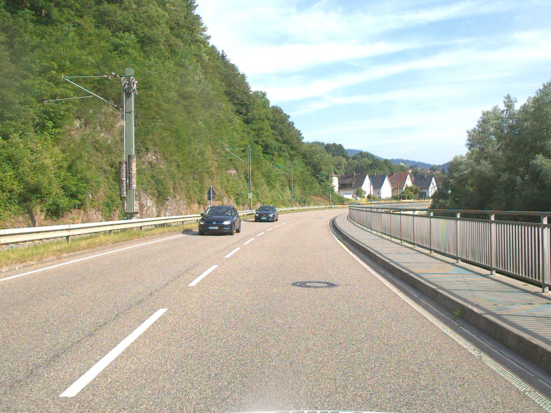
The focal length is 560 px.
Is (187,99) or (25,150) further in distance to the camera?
(187,99)

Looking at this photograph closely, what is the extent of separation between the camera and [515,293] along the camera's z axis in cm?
861

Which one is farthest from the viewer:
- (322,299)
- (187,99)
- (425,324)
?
(187,99)

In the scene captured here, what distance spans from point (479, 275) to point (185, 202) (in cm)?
5121

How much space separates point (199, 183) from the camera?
68469mm

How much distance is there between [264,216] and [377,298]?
1647 inches

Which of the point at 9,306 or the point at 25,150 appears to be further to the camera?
the point at 25,150

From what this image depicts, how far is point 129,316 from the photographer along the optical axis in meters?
7.67

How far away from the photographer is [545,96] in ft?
170

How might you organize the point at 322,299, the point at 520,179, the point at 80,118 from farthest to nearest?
1. the point at 520,179
2. the point at 80,118
3. the point at 322,299

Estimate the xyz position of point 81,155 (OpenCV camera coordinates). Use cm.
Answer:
(-1238, -311, 3601)

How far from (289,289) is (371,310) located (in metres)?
2.23

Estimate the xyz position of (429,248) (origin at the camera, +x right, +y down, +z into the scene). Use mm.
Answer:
(4399, 1132, 15830)

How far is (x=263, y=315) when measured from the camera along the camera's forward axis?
25.8ft

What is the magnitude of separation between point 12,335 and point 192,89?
68.6 meters

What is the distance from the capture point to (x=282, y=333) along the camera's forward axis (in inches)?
264

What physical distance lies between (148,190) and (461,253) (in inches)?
1639

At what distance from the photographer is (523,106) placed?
5721 centimetres

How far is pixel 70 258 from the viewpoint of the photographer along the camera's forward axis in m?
15.5

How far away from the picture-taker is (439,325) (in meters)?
7.28

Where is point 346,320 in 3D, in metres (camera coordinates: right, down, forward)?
(0.97, 1.48, 7.61)

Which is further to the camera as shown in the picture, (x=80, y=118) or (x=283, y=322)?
(x=80, y=118)

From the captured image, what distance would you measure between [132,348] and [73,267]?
825cm
